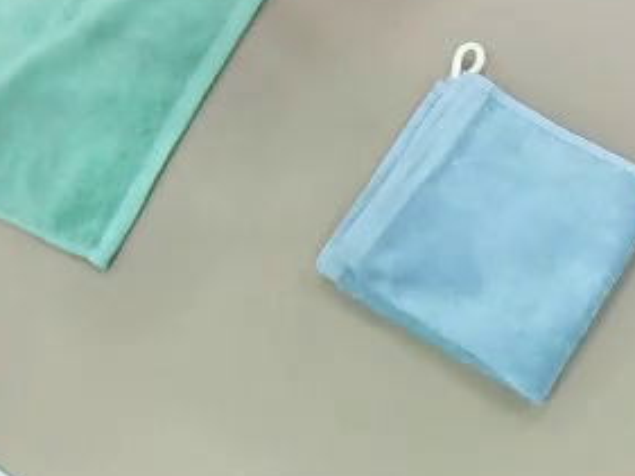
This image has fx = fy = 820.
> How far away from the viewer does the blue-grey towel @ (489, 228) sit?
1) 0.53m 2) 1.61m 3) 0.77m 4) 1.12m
1
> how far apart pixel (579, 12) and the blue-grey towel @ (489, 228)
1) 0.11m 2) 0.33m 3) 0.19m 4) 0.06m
3
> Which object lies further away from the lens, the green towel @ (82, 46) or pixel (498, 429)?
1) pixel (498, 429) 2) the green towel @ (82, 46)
2
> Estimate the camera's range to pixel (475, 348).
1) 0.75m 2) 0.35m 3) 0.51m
3
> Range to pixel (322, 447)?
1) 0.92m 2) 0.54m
2
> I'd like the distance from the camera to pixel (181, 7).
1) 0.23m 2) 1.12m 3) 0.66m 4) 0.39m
3
